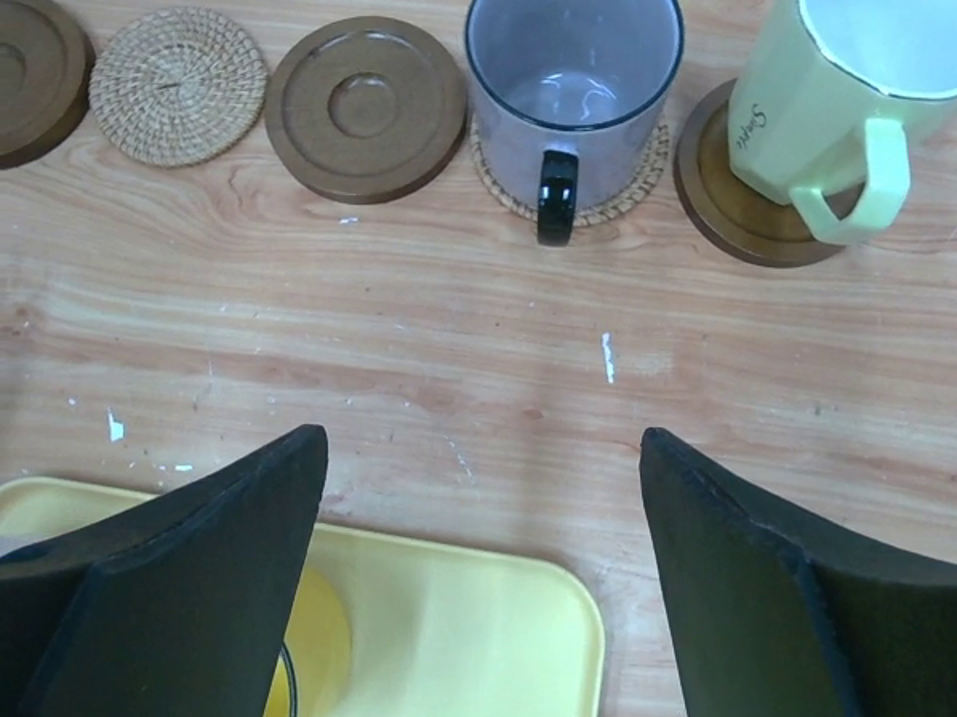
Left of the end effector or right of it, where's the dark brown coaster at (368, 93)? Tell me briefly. Left, as far as I can tell.
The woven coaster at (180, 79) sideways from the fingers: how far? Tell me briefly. 0.18 m to the left, more or less.
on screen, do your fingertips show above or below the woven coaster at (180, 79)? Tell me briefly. The fingertips appear below the woven coaster at (180, 79) in the camera image.
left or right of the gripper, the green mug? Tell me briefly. Right, as far as I can tell.
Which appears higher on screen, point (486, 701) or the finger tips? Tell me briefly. In the picture, the finger tips appear higher than point (486, 701).
